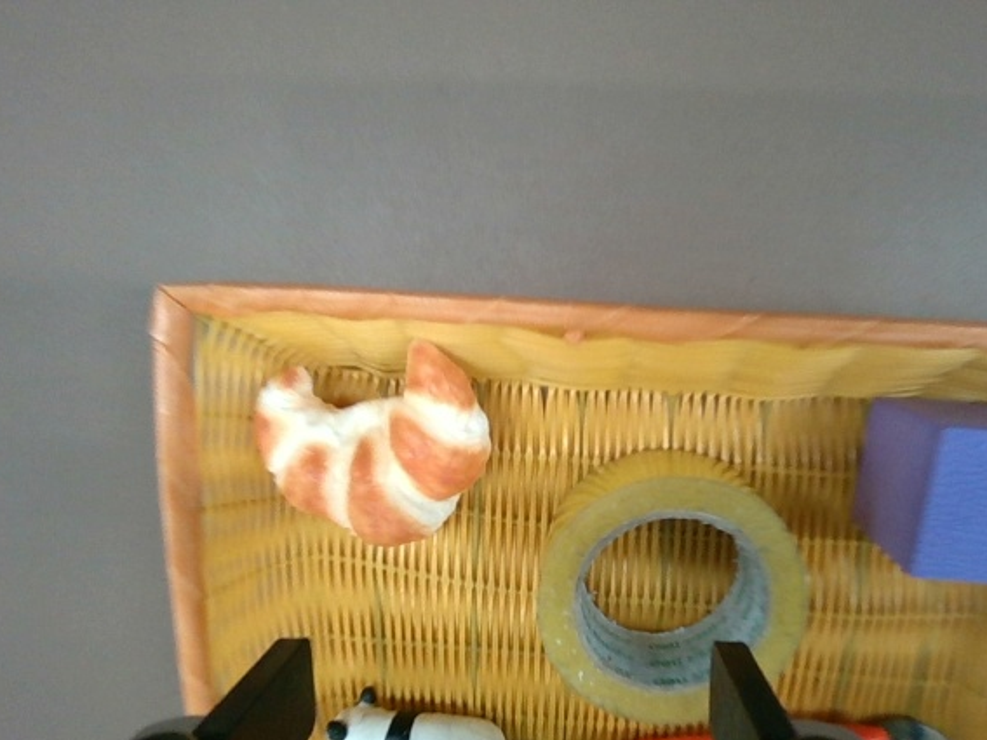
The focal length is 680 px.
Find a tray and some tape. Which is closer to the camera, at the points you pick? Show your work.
Tray: pixel (568, 322), depth ≈ 25.3 cm
Tape: pixel (568, 601), depth ≈ 28.1 cm
Compare the depths: 25.3 < 28.1
Answer: tray
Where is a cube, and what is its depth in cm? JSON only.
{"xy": [980, 491], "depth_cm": 25.0}
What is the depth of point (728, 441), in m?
0.315
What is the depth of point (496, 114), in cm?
29.6
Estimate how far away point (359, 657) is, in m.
0.342
